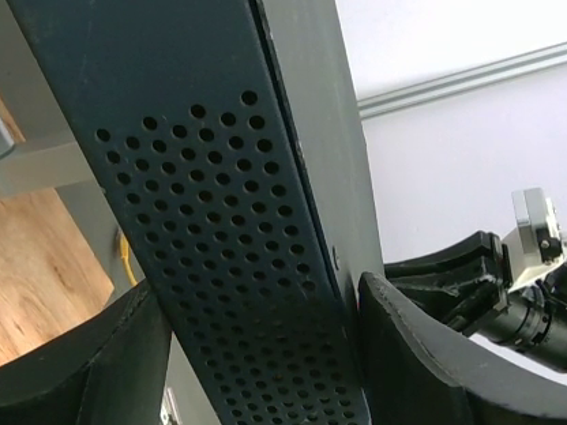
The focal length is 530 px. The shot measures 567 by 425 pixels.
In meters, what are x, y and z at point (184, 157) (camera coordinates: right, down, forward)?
(-0.020, -0.011, 0.106)

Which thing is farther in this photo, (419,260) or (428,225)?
(428,225)

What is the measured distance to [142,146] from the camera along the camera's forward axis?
105mm

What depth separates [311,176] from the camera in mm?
110

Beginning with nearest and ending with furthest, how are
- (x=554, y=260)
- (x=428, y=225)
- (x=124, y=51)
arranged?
(x=124, y=51) < (x=554, y=260) < (x=428, y=225)

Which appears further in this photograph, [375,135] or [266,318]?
[375,135]

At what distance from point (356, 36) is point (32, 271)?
2.248 feet

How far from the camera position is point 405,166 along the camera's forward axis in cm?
97.8

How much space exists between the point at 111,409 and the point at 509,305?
1.398 ft

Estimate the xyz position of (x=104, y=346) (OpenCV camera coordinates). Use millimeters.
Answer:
(-31, 23, 91)

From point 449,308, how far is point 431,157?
0.55 m

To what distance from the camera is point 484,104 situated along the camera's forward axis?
0.96m

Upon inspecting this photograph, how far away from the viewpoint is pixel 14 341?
1.364 ft

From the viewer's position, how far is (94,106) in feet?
0.33

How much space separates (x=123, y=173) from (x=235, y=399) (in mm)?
72

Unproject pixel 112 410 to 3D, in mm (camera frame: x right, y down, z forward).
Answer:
(-29, 34, 89)

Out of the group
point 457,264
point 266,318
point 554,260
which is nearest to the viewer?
point 266,318

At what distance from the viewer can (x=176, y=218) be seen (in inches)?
4.48

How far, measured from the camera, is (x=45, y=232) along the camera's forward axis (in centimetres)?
47.8

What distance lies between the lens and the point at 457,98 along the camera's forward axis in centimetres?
97.7

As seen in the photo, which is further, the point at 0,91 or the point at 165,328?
the point at 0,91

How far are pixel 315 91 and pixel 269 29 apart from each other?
0.168ft

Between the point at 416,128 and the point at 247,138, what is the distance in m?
0.93
